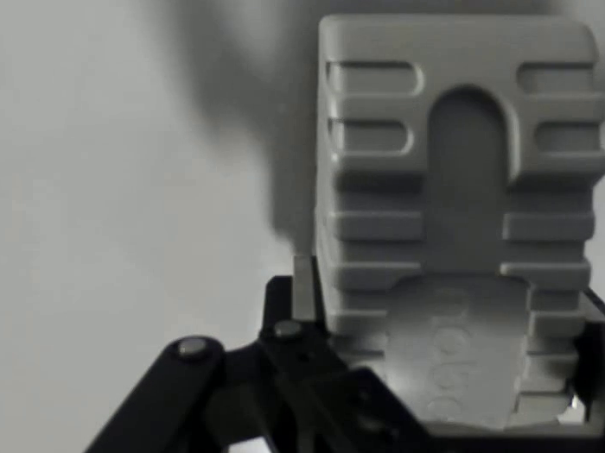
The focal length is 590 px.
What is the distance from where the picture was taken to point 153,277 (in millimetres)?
179

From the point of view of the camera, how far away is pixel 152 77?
0.157 metres

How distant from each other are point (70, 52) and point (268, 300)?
0.274ft

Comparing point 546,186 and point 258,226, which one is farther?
point 258,226

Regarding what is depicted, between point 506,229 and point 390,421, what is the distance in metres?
0.053

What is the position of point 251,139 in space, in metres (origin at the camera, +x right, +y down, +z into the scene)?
(-0.014, -0.024, 0.164)

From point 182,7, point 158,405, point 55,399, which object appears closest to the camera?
point 158,405

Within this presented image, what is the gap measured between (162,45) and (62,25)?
0.026 metres

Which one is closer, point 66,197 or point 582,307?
point 582,307

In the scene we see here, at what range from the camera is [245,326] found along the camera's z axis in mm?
185

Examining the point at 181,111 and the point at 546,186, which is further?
the point at 181,111

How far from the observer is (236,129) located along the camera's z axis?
16.3cm

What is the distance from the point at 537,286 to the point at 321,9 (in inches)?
3.40

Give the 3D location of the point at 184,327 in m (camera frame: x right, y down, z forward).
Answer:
(-0.037, 0.032, 0.185)

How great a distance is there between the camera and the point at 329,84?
0.394ft

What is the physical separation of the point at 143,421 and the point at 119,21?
0.103 m

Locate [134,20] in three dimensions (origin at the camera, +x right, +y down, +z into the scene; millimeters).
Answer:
(-43, -53, 152)

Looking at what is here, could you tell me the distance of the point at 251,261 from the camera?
0.581 feet

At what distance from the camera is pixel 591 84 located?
120 millimetres

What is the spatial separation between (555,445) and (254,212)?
0.337 ft

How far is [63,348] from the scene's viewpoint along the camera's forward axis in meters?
0.188

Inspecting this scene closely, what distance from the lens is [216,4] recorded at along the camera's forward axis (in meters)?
0.151

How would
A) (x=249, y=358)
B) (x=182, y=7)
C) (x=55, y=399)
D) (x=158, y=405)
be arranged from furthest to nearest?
(x=55, y=399)
(x=182, y=7)
(x=249, y=358)
(x=158, y=405)
